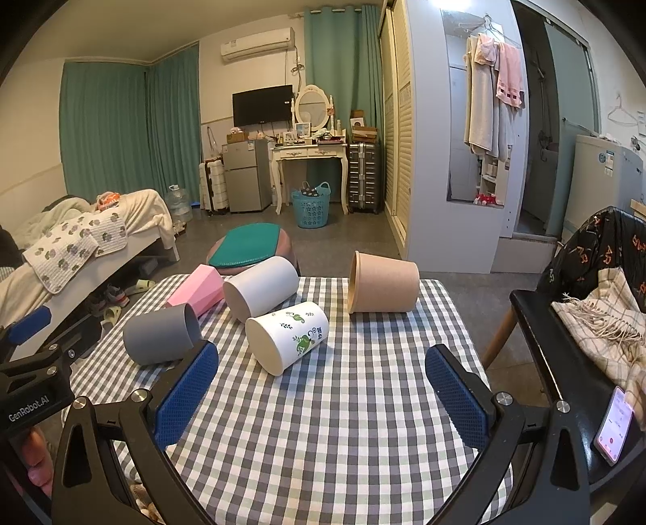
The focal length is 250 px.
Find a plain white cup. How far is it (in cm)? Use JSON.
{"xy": [261, 293], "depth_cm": 33.1}
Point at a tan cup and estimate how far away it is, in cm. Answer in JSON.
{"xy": [384, 283], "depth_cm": 31.1}
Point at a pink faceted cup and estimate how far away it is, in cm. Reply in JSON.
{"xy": [198, 291], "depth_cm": 34.5}
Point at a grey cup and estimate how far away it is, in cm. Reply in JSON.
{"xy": [162, 333], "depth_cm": 24.9}
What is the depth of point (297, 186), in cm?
265.6
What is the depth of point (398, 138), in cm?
165.9
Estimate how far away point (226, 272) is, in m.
0.596
